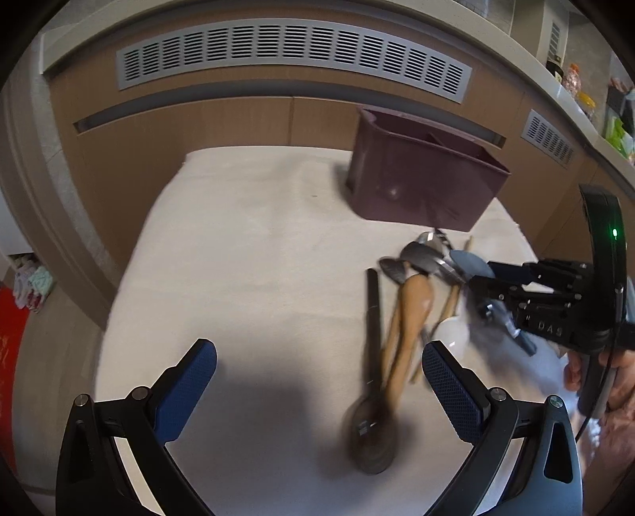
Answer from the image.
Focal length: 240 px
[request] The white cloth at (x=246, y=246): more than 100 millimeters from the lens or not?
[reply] yes
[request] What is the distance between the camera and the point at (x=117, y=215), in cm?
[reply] 40.6 centimeters
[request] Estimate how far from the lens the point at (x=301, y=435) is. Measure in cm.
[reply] 12.6 centimeters
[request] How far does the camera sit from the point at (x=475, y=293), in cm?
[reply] 19.4 centimeters
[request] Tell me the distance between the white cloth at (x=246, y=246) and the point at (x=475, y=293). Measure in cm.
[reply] 21.8 centimeters
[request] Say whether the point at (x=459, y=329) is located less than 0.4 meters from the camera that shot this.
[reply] yes
